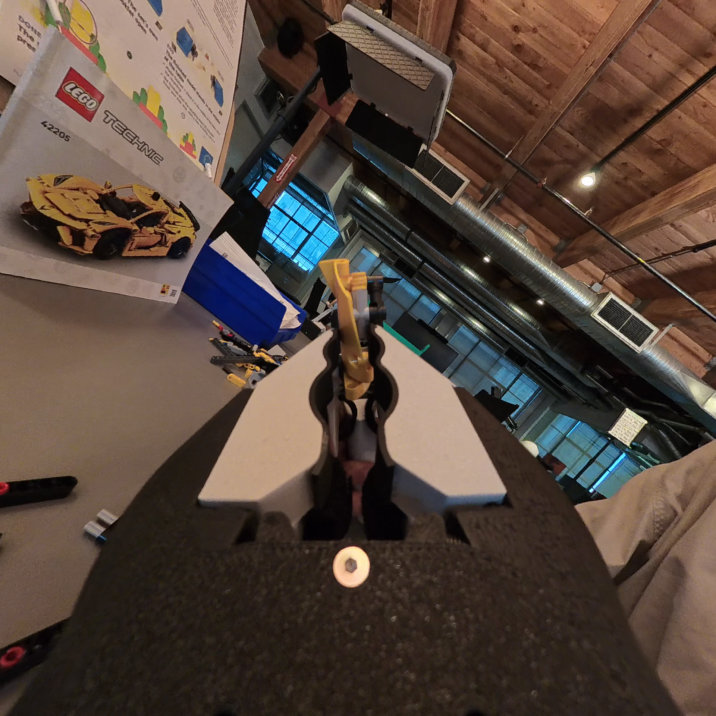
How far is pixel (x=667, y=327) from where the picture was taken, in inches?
139.0 in.
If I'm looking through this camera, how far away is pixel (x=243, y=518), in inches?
2.4 in.
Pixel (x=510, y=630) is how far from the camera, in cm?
4.3 cm.
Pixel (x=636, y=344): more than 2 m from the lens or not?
Yes.
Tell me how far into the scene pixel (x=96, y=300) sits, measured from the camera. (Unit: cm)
33.3 cm.
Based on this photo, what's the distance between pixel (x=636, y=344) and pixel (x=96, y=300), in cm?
449.2 cm.
